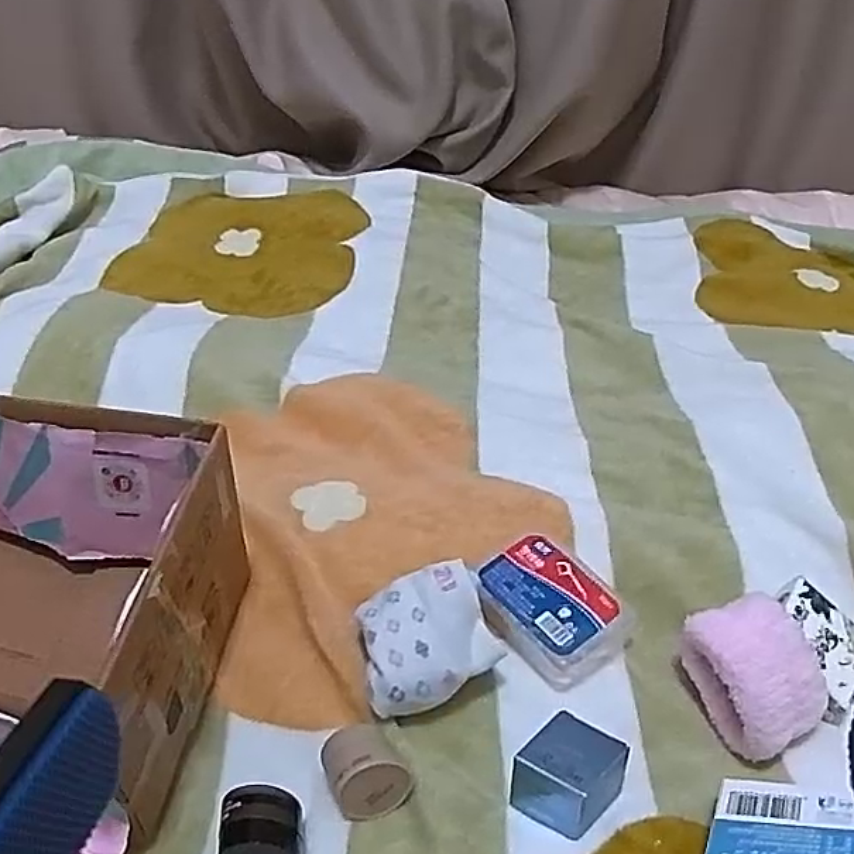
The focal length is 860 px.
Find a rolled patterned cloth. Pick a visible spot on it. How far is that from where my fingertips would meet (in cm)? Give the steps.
Where the fingertips would meet: pixel (482, 680), depth: about 12.9 cm
Rolled patterned cloth: pixel (425, 638), depth: about 38.0 cm
Forward = object depth - fingertip depth = 38.0 - 12.9 = 25.1 cm
Right of the fingertips: about -2.3 cm
Down from the fingertips: about 5.1 cm
Straight-line distance = sqrt(forward^2 + right^2 + down^2) = sqrt(25.1^2 + (-2.3)^2 + 5.1^2) = 25.7 cm
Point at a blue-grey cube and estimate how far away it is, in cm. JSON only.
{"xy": [569, 772], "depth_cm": 33.7}
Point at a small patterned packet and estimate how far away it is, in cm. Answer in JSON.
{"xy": [826, 627], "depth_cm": 40.5}
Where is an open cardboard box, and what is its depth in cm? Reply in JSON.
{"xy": [188, 554], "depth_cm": 34.5}
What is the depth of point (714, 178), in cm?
106.7
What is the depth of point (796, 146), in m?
1.023
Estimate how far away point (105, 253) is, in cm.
78.0
